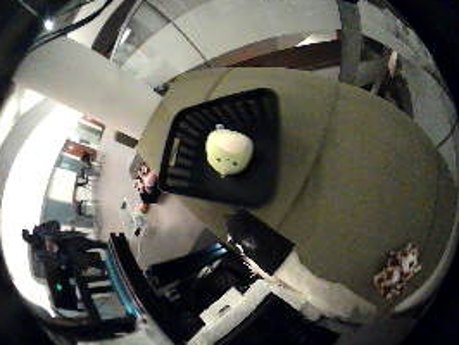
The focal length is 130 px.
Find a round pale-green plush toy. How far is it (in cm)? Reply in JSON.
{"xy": [228, 147], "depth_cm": 33.4}
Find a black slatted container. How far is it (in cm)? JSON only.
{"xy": [249, 112], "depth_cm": 38.9}
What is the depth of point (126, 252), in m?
0.259
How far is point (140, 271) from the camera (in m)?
0.238
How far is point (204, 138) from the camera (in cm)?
53.3
